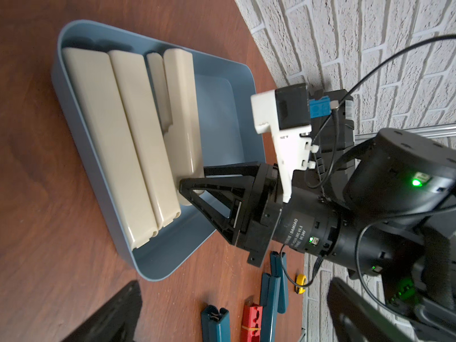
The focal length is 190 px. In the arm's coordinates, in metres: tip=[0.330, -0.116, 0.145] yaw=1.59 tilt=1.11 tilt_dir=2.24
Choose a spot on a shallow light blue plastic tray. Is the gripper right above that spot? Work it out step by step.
Shallow light blue plastic tray: pixel (232, 144)
Where the gripper would land: (124, 253)
Error right in the image ≈ 0.194 m
Error up in the image ≈ 0.127 m
Image right, in the arm's axes = (cos(yaw), sin(yaw)) = (cos(1.59), sin(1.59)) = (-0.019, 1.000)
Image up, in the arm's axes = (-sin(yaw), cos(yaw)) = (-1.000, -0.019)
Move = error right * image right + error up * image up = 0.194 * (-0.019, 1.000) + 0.127 * (-1.000, -0.019) = (-0.131, 0.192) m
Target = tip + move = (0.330, -0.116) + (-0.131, 0.192) = (0.199, 0.076) m
Length of the move = sqrt((-0.131)^2 + 0.192^2) = 0.232 m
Lined up (within 0.02 m)? 0.232 >= 0.02, so no
